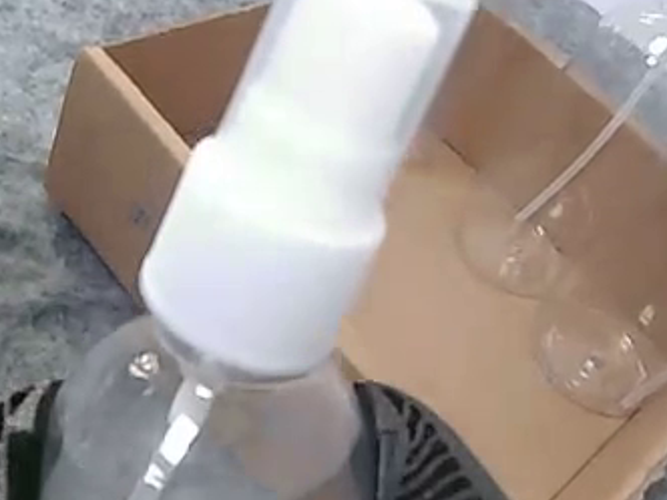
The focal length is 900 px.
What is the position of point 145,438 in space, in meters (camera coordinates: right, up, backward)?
(-0.021, -0.021, -0.099)

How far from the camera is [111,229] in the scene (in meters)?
0.237

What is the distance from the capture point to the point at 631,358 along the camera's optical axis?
0.308 m

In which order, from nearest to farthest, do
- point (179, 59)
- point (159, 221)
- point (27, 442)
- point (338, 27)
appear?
point (338, 27)
point (27, 442)
point (159, 221)
point (179, 59)

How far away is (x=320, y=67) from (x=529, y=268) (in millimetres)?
247

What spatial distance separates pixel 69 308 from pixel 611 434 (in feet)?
0.550

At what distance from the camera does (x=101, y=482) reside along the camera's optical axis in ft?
0.327

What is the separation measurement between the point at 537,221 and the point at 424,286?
0.189 feet

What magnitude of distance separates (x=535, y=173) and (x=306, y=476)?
0.788 ft

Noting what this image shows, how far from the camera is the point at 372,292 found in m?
0.285

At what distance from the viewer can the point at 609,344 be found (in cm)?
31.0

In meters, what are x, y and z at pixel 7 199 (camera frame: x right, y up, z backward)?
(-0.093, 0.014, -0.251)

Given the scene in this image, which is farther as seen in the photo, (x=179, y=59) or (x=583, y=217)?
(x=583, y=217)

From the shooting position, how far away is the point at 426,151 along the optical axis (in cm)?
33.8

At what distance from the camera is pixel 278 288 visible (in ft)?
0.289

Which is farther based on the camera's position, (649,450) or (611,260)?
(611,260)

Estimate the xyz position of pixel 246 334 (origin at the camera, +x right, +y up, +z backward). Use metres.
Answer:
(-0.009, -0.008, -0.091)

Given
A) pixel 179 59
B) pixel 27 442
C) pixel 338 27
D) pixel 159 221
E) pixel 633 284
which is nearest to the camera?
pixel 338 27

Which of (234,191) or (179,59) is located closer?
(234,191)

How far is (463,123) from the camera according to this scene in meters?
0.335

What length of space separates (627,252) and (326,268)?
24.4cm

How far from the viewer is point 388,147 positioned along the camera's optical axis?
86 millimetres

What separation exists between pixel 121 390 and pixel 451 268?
0.213 m
